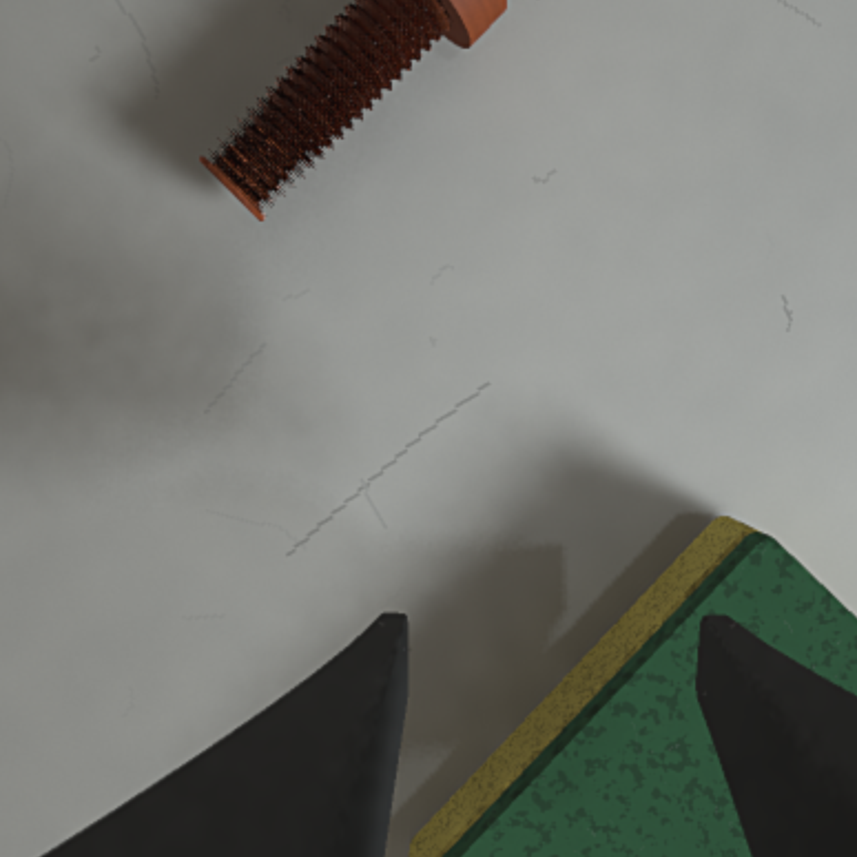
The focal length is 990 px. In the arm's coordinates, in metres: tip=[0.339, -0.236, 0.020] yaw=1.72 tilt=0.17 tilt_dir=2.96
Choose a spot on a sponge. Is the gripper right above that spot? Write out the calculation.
Sponge: pixel (645, 742)
Going straight down, the gripper lands at: (522, 579)
Offset right in the picture ≈ 0.021 m
Offset up in the picture ≈ -0.025 m
Picture right, in the arm's axes = (cos(yaw), sin(yaw)) = (cos(1.72), sin(1.72)) = (-0.149, 0.989)
Picture up, in the arm's axes = (-sin(yaw), cos(yaw)) = (-0.989, -0.149)
Move = offset right × picture right + offset up × picture up = 0.021 × (-0.149, 0.989) + (-0.025) × (-0.989, -0.149) = (0.022, 0.024) m
New position = tip + move = (0.339, -0.236) + (0.022, 0.024) = (0.361, -0.212) m
Distance to move = √(0.022² + 0.024²) = 0.033 m
Lined up (within 0.02 m)? 0.033 ≥ 0.02, so no
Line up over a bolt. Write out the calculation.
Bolt: pixel (350, 74)
Going straight down, the gripper lands at: (522, 579)
Offset right in the picture ≈ -0.034 m
Offset up in the picture ≈ 0.095 m
Picture right, in the arm's axes = (cos(yaw), sin(yaw)) = (cos(1.72), sin(1.72)) = (-0.149, 0.989)
Picture up, in the arm's axes = (-sin(yaw), cos(yaw)) = (-0.989, -0.149)
Move = offset right × picture right + offset up × picture up = -0.034 × (-0.149, 0.989) + 0.095 × (-0.989, -0.149) = (-0.089, -0.048) m
New position = tip + move = (0.339, -0.236) + (-0.089, -0.048) = (0.250, -0.284) m
Distance to move = √((-0.089)² + (-0.048)²) = 0.101 m
Lined up to begin with (within 0.02 m)? 0.101 ≥ 0.02, so no
